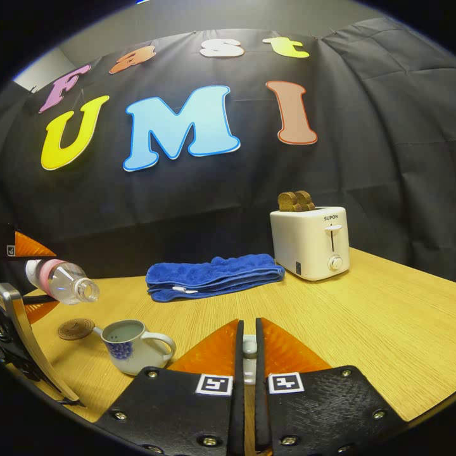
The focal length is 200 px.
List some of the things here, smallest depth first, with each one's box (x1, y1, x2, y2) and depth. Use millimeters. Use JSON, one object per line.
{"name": "white blue mug", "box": [93, 320, 176, 376], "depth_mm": 157}
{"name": "white toaster", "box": [270, 206, 350, 281], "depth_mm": 392}
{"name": "blue towel", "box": [146, 254, 285, 302], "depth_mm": 441}
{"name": "blue letter M", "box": [123, 86, 240, 172], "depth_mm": 549}

